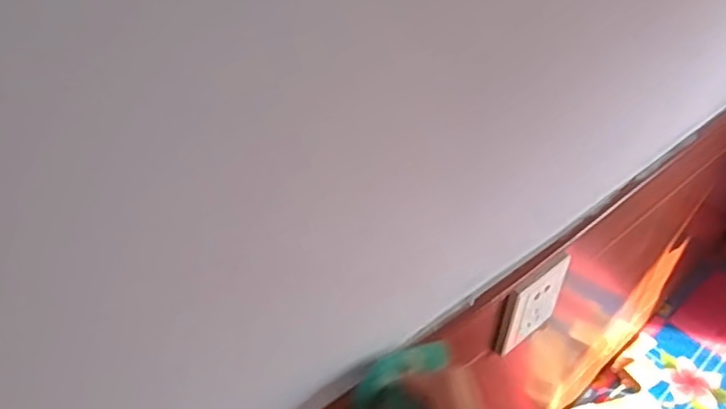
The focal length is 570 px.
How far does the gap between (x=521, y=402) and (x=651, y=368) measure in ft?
0.862

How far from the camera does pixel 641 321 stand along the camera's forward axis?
1088mm

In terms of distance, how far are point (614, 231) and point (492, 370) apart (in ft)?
1.367

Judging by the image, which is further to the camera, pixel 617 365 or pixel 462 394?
pixel 617 365

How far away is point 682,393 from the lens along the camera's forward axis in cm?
101.6

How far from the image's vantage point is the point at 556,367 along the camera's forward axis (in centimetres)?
103.2

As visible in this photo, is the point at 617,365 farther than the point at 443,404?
Yes

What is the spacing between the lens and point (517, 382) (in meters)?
1.000

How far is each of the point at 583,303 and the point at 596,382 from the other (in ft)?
0.670

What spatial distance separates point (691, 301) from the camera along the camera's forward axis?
120.1 cm

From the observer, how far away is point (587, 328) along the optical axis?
1.101 m

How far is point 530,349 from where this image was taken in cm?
104.5

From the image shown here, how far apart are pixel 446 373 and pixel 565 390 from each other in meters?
0.704

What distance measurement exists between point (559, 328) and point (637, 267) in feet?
0.763

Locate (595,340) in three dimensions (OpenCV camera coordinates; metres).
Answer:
(0.432, 0.252, 1.065)

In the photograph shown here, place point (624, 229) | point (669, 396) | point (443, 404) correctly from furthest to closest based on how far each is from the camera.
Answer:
1. point (624, 229)
2. point (669, 396)
3. point (443, 404)

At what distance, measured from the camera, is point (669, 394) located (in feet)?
3.312

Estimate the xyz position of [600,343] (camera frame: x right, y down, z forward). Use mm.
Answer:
(438, 257, 1058)

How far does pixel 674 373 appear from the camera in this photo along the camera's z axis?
1041 mm

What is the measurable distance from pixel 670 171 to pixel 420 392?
0.818 meters

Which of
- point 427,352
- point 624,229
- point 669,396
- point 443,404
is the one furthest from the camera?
point 624,229

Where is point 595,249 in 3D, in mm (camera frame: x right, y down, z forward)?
(497, 96, 1226)

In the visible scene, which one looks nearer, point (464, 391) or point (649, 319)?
point (464, 391)
